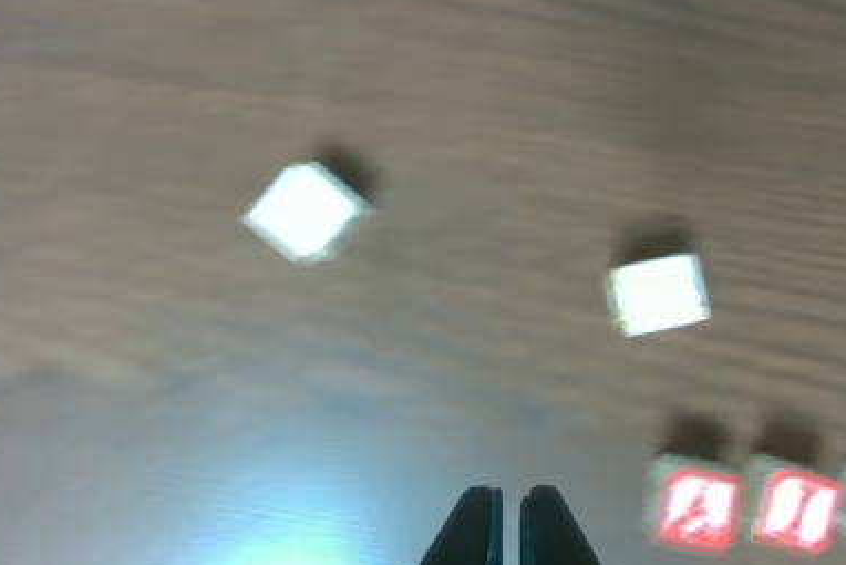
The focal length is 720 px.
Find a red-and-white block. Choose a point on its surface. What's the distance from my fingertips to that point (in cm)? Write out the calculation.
Where the fingertips would meet: pixel (499, 524), depth ≈ 9.5 cm
Red-and-white block: pixel (798, 492), depth ≈ 30.1 cm
Forward = object depth − fingertip depth = 30.1 − 9.5 = 20.6 cm
Right of the fingertips ≈ 12.3 cm
Down from the fingertips ≈ 6.0 cm
Total distance = √(forward² + right² + down²) = √(20.6² + 12.3² + 6.0²) = 24.7 cm
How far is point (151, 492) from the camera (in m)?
0.33
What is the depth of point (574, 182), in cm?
33.7
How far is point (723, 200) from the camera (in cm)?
33.8
